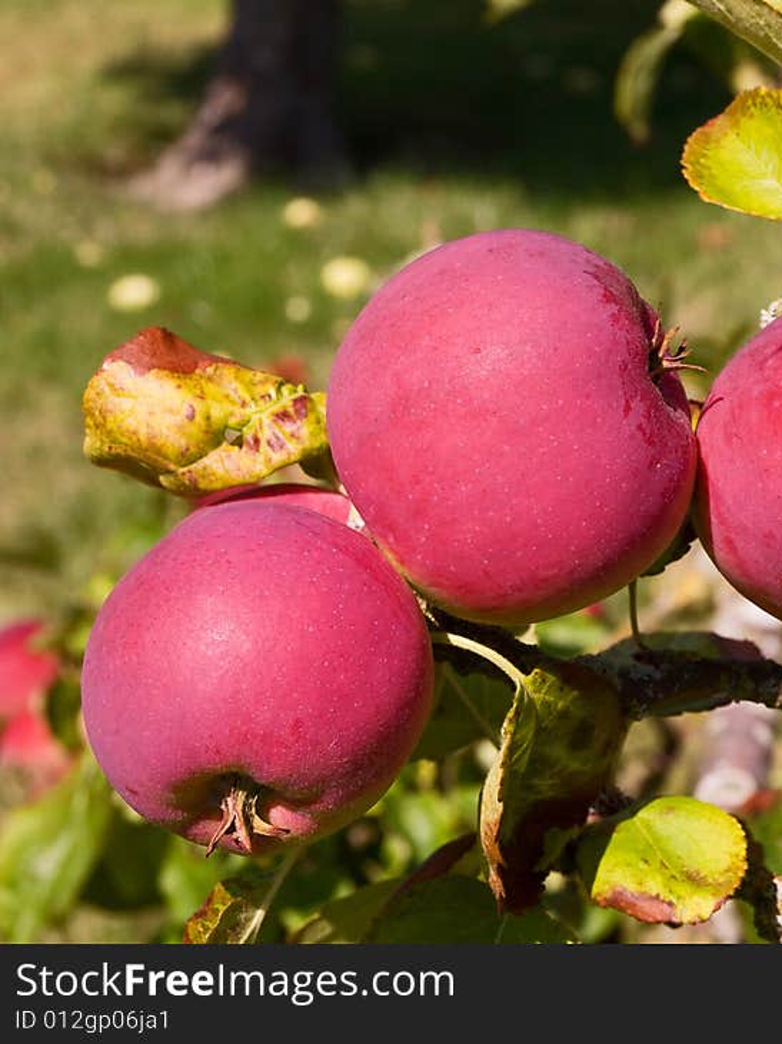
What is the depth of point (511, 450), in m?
0.65
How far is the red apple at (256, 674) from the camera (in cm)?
64.4
